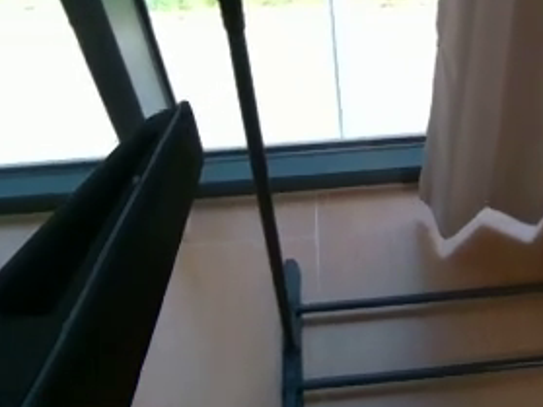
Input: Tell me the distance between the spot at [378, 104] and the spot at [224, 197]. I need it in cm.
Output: Approximately 43.3 cm.
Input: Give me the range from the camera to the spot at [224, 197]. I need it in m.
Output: Approximately 1.572 m.
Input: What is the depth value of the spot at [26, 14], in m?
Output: Approximately 1.254 m.
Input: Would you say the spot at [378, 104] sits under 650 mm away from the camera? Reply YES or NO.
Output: NO.
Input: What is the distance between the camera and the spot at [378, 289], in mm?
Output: Approximately 1353 mm.
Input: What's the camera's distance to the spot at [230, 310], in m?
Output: Approximately 1.377 m.
